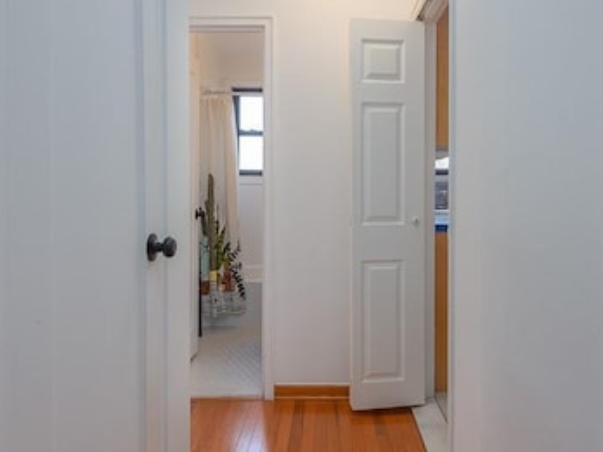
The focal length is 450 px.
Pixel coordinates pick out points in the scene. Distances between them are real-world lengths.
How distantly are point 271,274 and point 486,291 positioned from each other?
1480 millimetres

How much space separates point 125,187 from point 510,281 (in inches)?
38.4

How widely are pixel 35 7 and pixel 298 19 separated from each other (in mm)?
2113

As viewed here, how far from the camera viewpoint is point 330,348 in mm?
2642

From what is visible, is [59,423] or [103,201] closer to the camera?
[59,423]

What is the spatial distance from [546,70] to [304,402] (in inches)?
86.0

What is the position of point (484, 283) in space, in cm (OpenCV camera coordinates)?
(56, 17, 135)

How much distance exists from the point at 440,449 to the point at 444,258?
39.7 inches

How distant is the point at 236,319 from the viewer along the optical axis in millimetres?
4390

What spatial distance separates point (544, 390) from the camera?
0.98m

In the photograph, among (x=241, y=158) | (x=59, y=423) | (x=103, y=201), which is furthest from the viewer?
(x=241, y=158)

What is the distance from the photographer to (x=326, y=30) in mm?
2521

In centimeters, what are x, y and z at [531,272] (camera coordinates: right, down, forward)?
(55, 11, 104)

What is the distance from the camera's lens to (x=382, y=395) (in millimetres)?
2439

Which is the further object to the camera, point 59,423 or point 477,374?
point 477,374

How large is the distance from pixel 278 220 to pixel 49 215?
6.36 feet

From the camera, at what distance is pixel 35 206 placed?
2.13 feet

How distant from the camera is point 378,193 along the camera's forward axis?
2397mm

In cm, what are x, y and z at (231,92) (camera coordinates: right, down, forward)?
(-74, -146, 490)

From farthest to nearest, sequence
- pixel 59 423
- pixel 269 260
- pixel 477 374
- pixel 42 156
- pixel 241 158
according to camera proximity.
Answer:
1. pixel 241 158
2. pixel 269 260
3. pixel 477 374
4. pixel 59 423
5. pixel 42 156

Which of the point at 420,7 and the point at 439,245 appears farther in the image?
the point at 439,245

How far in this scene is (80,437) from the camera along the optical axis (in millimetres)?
860

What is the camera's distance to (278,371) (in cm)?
265
